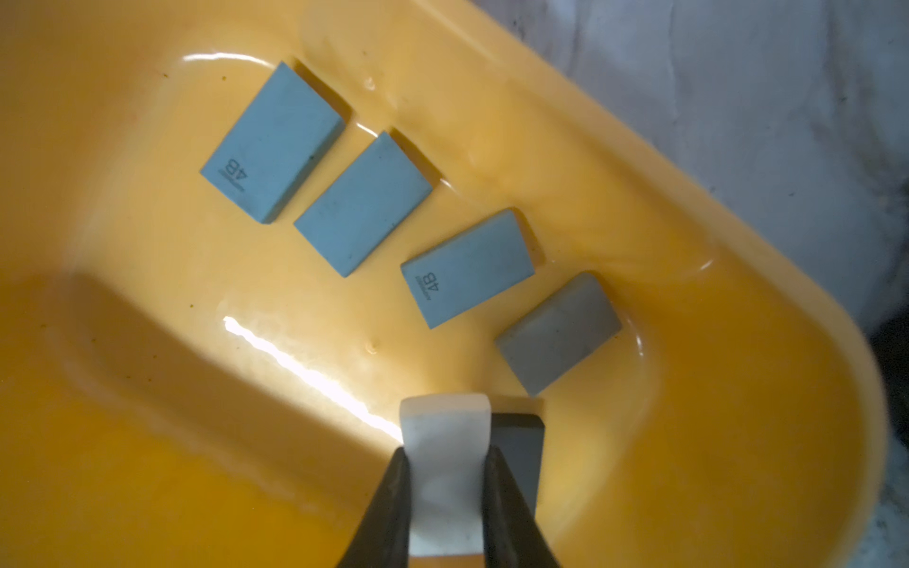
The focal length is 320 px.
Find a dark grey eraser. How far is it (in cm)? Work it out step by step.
Position in the image: (573, 322)
Opposite edges: (511, 370), (607, 296)
Apparent size = √((607 − 511)² + (370 − 296)²) = 121 px
True size ≈ 4.4 cm
Depth = focal length × true size / apparent size = 320 × 4.4 / 121 = 11.6 cm
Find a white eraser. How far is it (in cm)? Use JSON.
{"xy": [443, 421], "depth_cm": 8.4}
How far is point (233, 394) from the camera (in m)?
0.127
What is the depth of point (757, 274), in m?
0.068
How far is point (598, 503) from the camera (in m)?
0.136
